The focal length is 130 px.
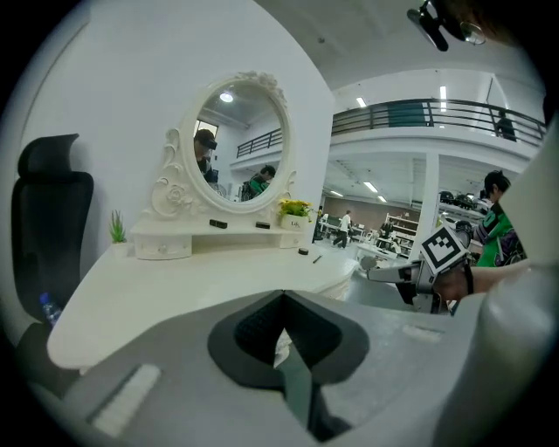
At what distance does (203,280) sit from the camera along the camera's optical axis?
28.4cm

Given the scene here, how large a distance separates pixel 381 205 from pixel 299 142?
5382 mm

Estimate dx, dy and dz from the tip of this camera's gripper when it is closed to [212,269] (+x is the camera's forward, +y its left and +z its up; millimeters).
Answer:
(231, 202, -77)

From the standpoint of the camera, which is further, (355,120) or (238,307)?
(355,120)

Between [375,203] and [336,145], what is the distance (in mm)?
3313

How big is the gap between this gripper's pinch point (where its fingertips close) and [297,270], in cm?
36.0

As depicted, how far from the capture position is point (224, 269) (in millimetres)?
358

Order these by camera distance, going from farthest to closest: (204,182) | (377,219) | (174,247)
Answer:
(377,219) > (204,182) > (174,247)

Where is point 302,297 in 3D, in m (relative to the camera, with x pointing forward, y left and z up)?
(0.090, -0.017, -0.055)

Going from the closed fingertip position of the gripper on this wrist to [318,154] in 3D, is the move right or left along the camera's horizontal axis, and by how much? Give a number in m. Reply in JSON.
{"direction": "right", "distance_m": 0.263}

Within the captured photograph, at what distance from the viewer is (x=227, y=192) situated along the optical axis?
0.540m

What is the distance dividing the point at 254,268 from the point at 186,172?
1.338 ft

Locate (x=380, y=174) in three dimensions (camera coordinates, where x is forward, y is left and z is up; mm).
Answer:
(3248, -2998, 1499)

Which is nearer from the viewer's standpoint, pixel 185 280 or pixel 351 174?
pixel 185 280

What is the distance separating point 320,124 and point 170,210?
1.048 metres

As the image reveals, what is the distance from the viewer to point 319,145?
84.0cm

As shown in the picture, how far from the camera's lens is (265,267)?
0.425m

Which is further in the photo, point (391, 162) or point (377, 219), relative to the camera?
point (377, 219)

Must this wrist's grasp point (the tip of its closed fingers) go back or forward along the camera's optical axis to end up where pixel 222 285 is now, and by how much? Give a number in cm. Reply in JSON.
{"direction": "forward", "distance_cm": 18.0}

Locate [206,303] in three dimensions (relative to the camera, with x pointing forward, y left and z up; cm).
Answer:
(22.1, 14.9, -16.1)

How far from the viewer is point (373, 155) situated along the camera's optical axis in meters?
2.267

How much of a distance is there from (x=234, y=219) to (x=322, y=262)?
1.433 feet

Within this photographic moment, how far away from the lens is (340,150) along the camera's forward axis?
8.669ft

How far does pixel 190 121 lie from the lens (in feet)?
1.117

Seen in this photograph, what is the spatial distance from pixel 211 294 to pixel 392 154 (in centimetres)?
328.1

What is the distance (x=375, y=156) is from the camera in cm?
227.6

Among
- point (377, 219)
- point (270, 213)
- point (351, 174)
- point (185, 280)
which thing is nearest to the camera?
point (185, 280)
